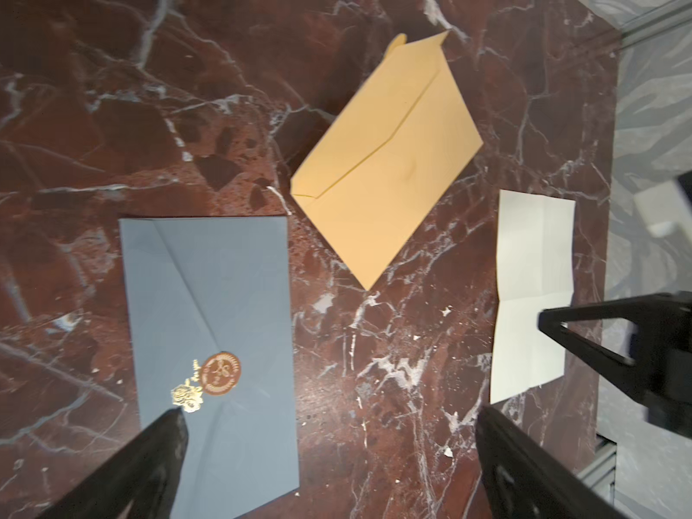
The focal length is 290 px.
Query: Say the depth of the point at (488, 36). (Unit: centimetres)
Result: 34.4 cm.
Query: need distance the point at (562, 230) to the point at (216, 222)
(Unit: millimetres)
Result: About 489 mm apart.
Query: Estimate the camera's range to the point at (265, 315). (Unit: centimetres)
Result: The depth is 22.8 cm.
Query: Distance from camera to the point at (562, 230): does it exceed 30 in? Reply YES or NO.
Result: NO
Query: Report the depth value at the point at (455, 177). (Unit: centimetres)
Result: Roughly 33.1 cm from the viewpoint.
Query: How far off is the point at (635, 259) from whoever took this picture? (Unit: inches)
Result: It's roughly 22.8 in from the lens.
